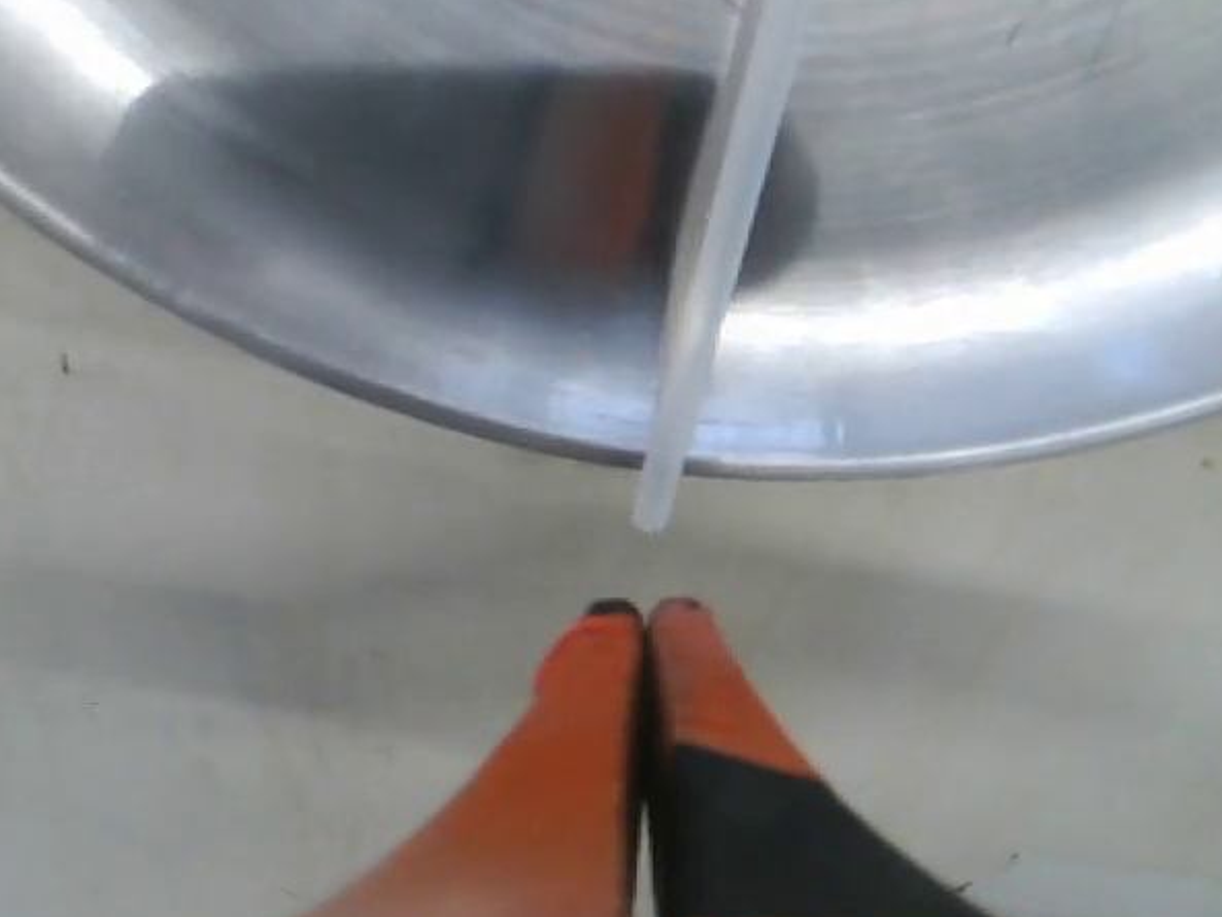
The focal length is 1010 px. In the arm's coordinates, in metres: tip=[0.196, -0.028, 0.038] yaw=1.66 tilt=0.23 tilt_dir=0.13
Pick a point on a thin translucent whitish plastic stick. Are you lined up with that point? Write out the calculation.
Thin translucent whitish plastic stick: at (747, 118)
Spot straight below the gripper: (649, 482)
Error right in the image ~ 0.011 m
Error up in the image ~ 0.055 m
Image right, in the arm's axes = (cos(yaw), sin(yaw)) = (cos(1.66), sin(1.66)) = (-0.089, 0.996)
Image up, in the arm's axes = (-sin(yaw), cos(yaw)) = (-0.996, -0.089)
Move = error right * image right + error up * image up = 0.011 * (-0.089, 0.996) + 0.055 * (-0.996, -0.089) = (-0.056, 0.006) m
Target = tip + move = (0.196, -0.028) + (-0.056, 0.006) = (0.140, -0.022) m
Distance to move = sqrt((-0.056)**2 + 0.006**2) = 0.056 m
Lined up (within 0.02 m)? 0.056 >= 0.02, so no
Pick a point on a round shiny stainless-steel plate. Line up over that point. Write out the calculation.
Round shiny stainless-steel plate: at (398, 172)
Spot straight below the gripper: (649, 482)
Error right in the image ~ -0.031 m
Error up in the image ~ 0.048 m
Image right, in the arm's axes = (cos(yaw), sin(yaw)) = (cos(1.66), sin(1.66)) = (-0.089, 0.996)
Image up, in the arm's axes = (-sin(yaw), cos(yaw)) = (-0.996, -0.089)
Move = error right * image right + error up * image up = -0.031 * (-0.089, 0.996) + 0.048 * (-0.996, -0.089) = (-0.045, -0.035) m
Target = tip + move = (0.196, -0.028) + (-0.045, -0.035) = (0.151, -0.063) m
Distance to move = sqrt((-0.045)**2 + (-0.035)**2) = 0.057 m
Lined up before moving (within 0.02 m)? 0.057 >= 0.02, so no
